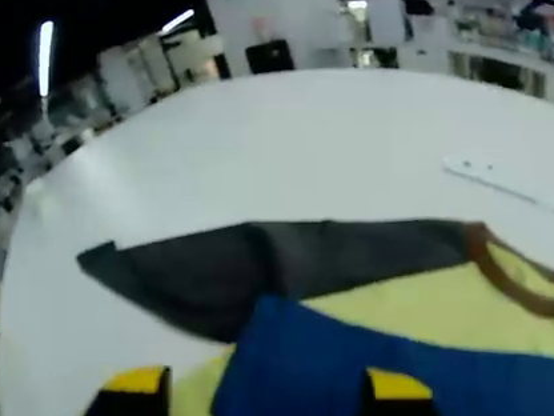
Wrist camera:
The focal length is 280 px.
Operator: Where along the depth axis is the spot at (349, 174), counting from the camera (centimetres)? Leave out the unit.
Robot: 32.7
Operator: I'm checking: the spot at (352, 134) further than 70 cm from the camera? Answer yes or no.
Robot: No
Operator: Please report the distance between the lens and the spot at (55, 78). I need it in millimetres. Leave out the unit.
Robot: 3452
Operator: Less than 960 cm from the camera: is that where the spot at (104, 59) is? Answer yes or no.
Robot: Yes
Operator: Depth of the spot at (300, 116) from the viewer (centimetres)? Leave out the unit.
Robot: 54.7
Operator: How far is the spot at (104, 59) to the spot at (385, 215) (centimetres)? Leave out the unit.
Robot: 582.2
